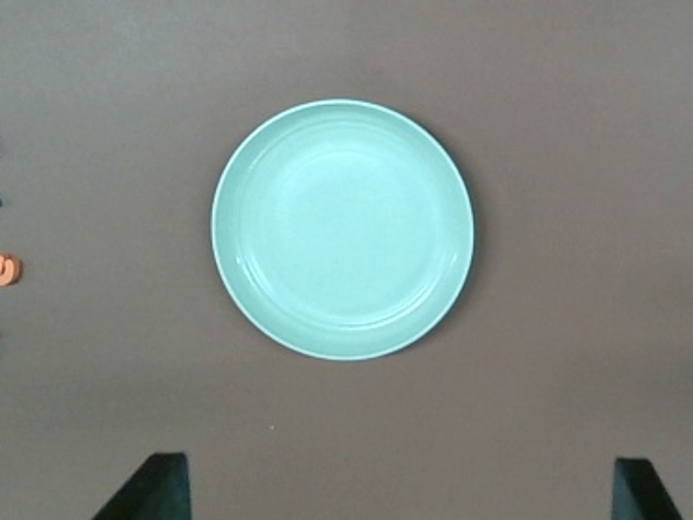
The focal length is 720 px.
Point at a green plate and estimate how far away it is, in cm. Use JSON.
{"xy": [341, 217], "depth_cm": 56.4}
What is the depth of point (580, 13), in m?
0.542
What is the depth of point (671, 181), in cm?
55.6
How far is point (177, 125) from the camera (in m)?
0.564
